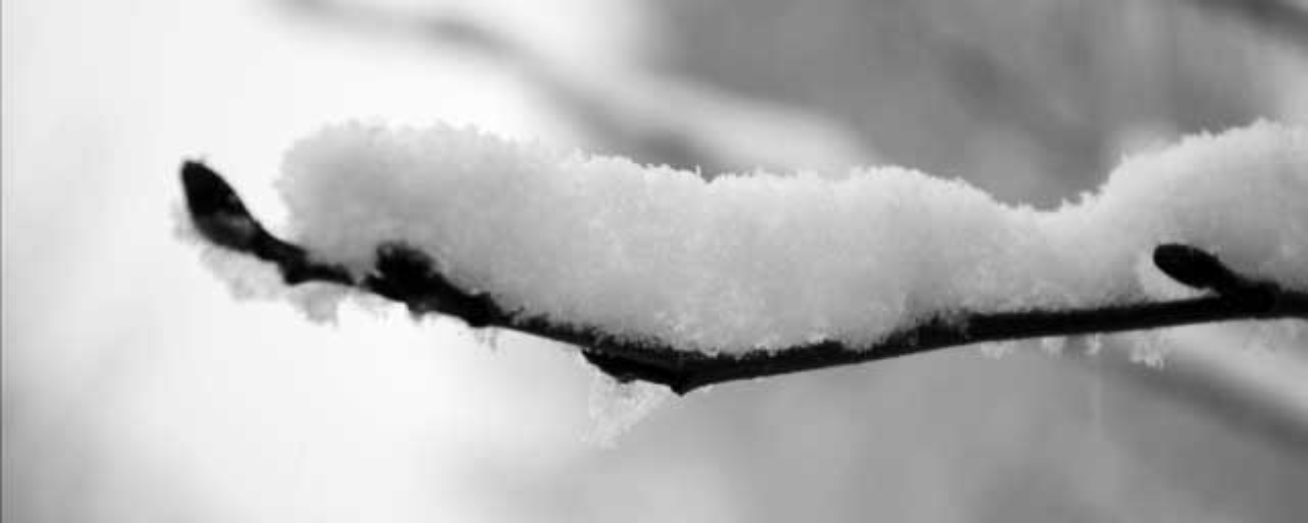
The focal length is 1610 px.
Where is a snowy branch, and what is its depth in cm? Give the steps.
Position in the image: (722, 366)
Opposite edges: (199, 227), (1302, 317)
Span in the image = √((1302 − 199)² + (317 − 227)²) = 1107 px
Actual span ≈ 10.0 cm
Depth = focal length × actual span / span in the image = 1610 × 10.0 / 1107 = 14.5 cm
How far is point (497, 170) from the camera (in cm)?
14.4
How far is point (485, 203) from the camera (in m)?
0.142
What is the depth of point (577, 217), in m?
0.150
